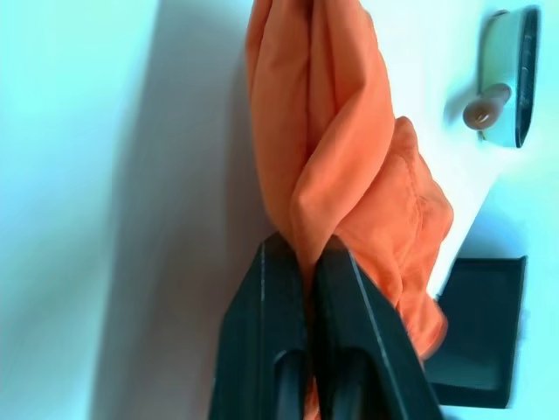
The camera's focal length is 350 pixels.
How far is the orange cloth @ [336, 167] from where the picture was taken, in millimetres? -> Around 76 mm.
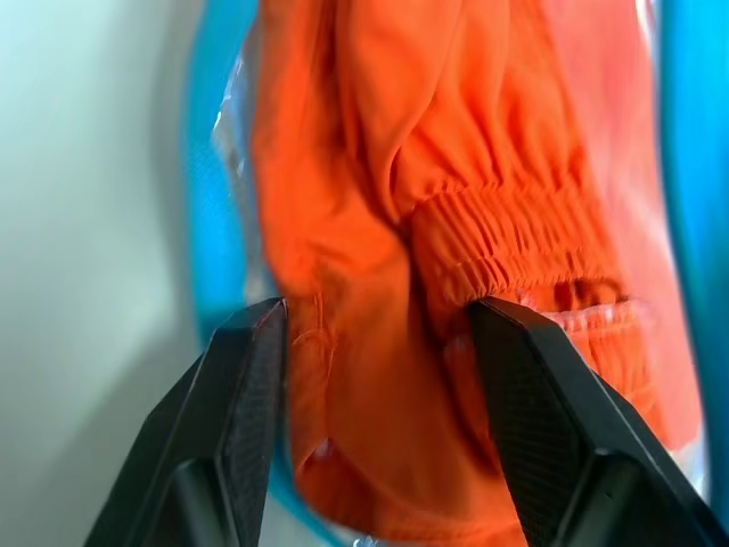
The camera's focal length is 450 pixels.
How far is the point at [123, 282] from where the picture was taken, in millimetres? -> Around 89 mm.
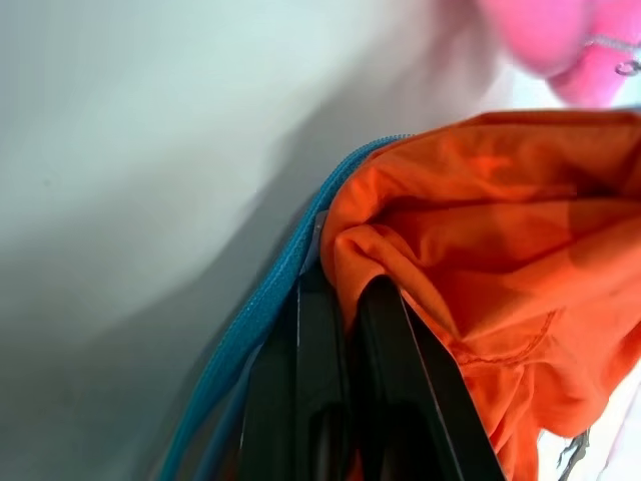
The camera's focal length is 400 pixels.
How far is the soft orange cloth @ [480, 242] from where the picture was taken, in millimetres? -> Around 84 mm.
